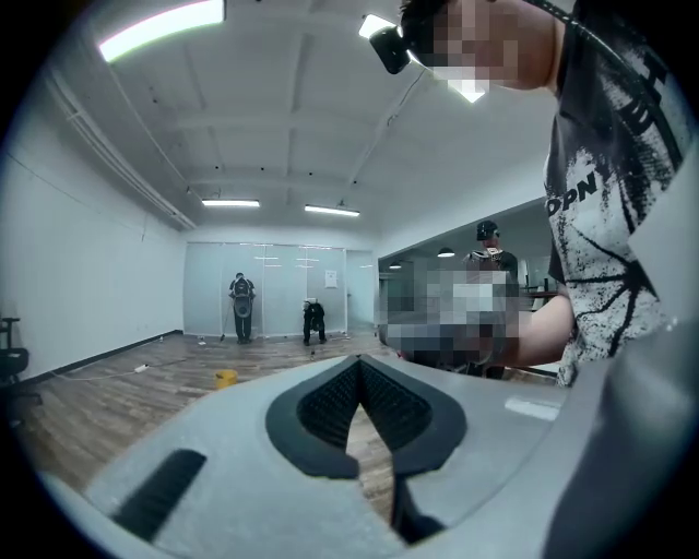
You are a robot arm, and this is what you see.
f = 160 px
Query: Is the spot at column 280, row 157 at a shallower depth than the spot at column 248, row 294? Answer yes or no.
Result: Yes.
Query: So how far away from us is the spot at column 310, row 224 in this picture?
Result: 4.44 meters.
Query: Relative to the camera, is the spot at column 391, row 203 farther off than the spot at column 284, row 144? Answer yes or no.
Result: Yes.
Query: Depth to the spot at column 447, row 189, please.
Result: 2.62 meters.
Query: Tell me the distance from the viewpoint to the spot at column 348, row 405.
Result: 0.09 meters.
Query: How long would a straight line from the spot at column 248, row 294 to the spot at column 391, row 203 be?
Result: 4.31 meters.
